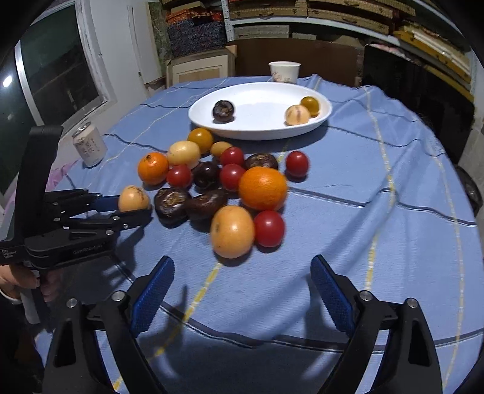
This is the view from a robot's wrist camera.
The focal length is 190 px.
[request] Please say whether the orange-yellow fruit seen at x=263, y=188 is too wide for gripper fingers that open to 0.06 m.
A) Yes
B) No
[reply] B
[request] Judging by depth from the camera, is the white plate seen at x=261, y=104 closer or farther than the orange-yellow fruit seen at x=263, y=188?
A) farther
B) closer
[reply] A
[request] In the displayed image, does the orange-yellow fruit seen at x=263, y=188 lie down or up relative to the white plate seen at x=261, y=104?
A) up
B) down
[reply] B
